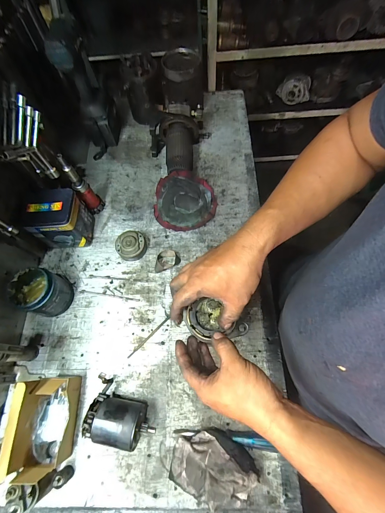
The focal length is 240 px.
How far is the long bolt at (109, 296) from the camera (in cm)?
57.3
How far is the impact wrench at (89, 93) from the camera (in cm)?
64.8
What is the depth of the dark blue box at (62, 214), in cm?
58.9
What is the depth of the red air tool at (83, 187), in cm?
59.6
